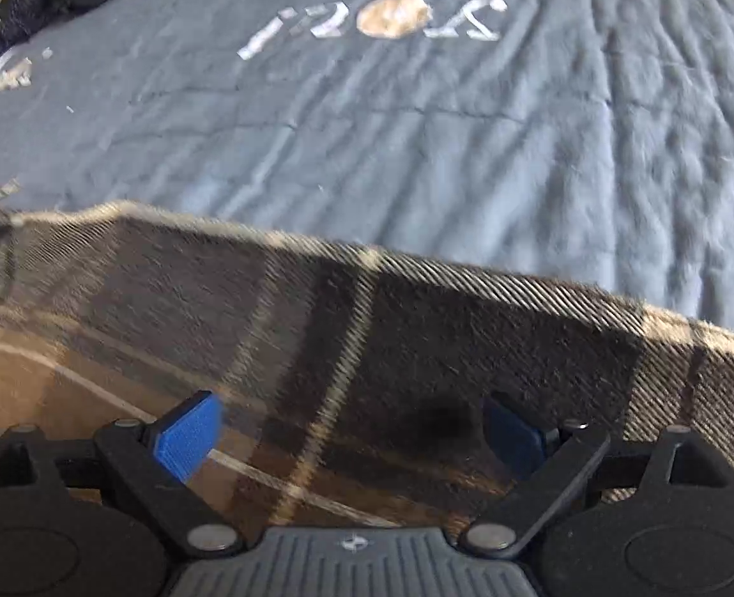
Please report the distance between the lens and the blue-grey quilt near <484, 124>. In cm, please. 24.3 cm
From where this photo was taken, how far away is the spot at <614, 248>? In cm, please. 19.3 cm
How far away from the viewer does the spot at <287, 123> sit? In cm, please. 27.6 cm
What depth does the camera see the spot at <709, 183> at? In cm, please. 19.5 cm
